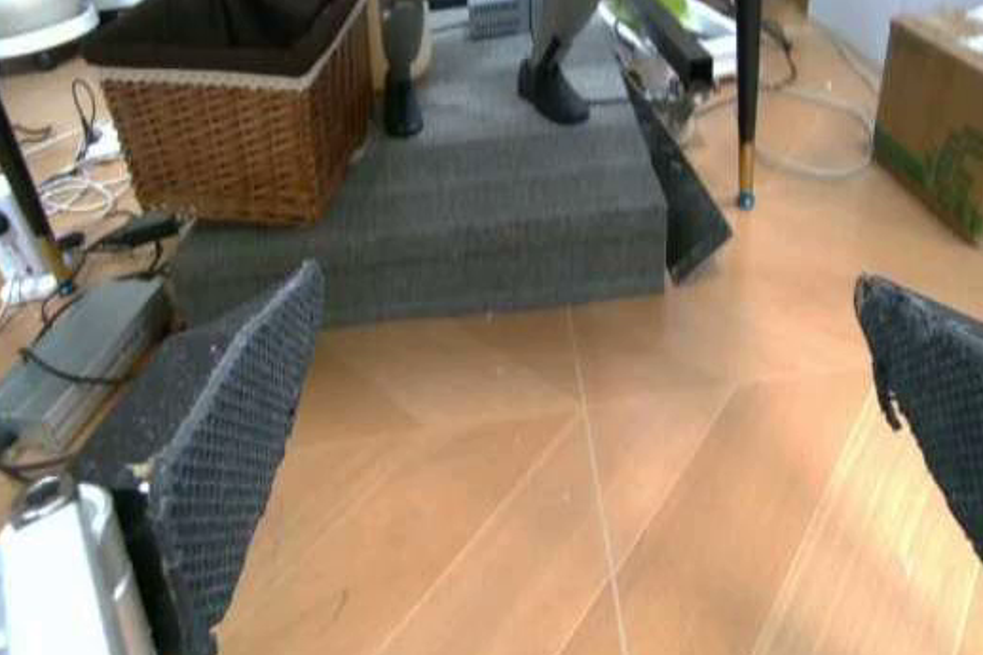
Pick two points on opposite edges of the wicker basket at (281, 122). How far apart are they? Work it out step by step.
Real size ≈ 42.5 cm
Opposite edges: (127, 164), (370, 98)
Size in pixels = √((370 - 127)² + (164 - 98)²) = 252 px
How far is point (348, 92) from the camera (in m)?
1.099
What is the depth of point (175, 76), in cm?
87.0
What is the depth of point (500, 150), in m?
1.102
